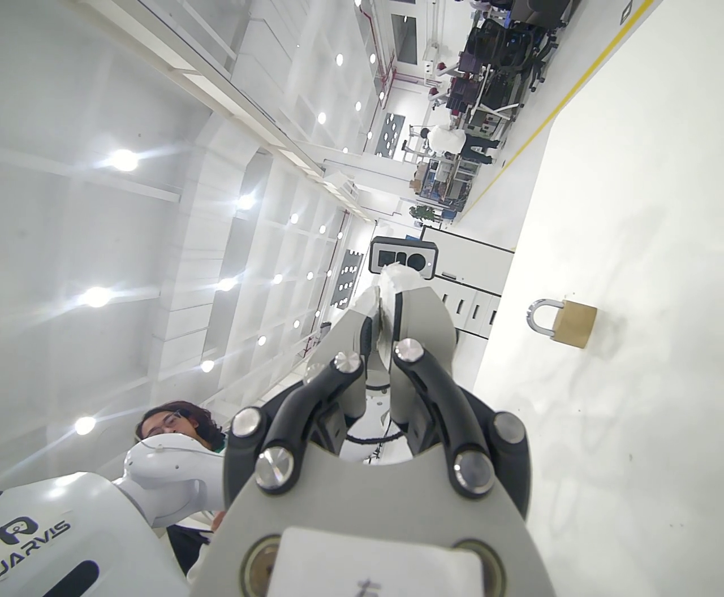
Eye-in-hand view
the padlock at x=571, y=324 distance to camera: 273 millimetres
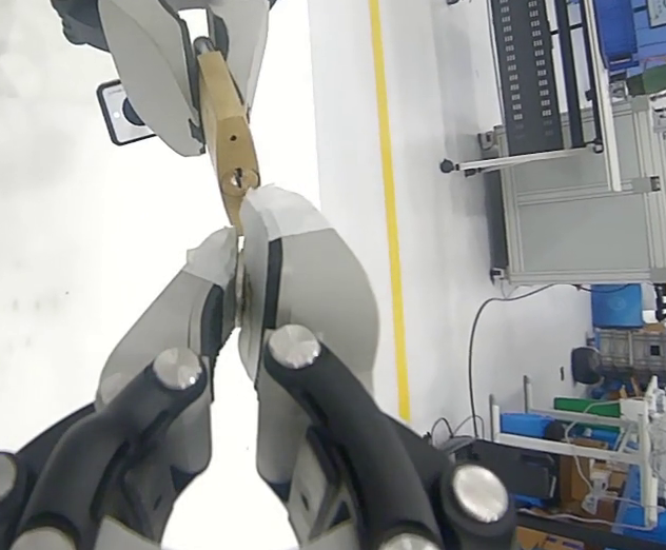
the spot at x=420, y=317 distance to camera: 2606 millimetres
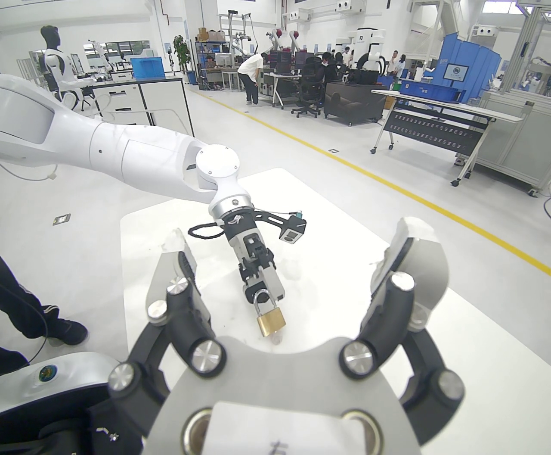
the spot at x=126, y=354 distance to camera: 988 millimetres
